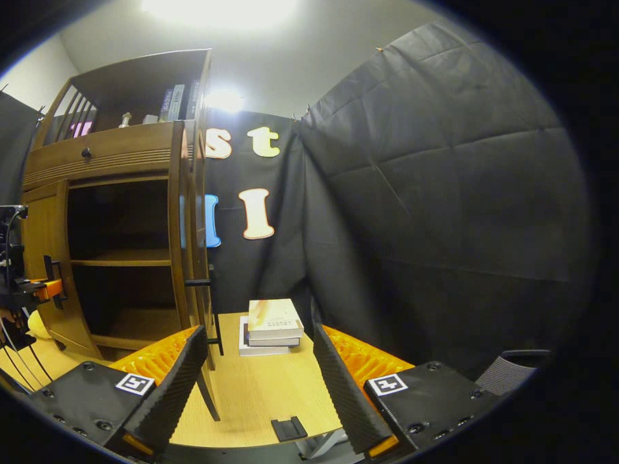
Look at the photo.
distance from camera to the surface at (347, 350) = 10.6 centimetres.
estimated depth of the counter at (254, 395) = 39.7 centimetres.
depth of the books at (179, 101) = 51.0 centimetres.
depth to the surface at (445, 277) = 49.5 centimetres.
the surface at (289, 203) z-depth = 133.3 centimetres.
